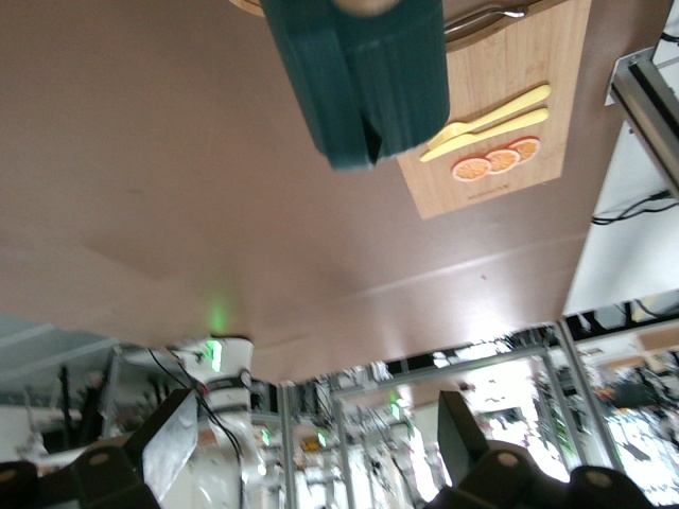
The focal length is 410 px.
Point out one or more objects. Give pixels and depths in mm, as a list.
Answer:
- cup (361, 74): 162 mm

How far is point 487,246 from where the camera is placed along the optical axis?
91.8 centimetres

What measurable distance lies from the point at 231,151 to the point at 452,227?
464 mm

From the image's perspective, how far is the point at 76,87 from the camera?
1.415 feet

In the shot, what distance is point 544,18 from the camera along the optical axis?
0.42 m

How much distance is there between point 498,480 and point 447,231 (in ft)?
2.50

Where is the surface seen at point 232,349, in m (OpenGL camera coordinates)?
(-0.315, -0.259, -1.176)

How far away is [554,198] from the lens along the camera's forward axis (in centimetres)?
77.7

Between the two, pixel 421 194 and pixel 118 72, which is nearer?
pixel 118 72

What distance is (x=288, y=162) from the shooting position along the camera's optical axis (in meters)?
0.58

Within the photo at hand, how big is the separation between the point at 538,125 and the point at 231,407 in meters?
0.97

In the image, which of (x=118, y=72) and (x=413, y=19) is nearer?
(x=413, y=19)

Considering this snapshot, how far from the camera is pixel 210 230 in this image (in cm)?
70.1

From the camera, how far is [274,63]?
442mm

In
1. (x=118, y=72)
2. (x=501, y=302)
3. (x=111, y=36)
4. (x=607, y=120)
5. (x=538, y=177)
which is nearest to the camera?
(x=111, y=36)

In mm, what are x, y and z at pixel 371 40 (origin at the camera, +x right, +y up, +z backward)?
(11, 82, -153)

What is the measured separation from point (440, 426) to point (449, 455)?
0.01m

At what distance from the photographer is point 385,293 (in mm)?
1072
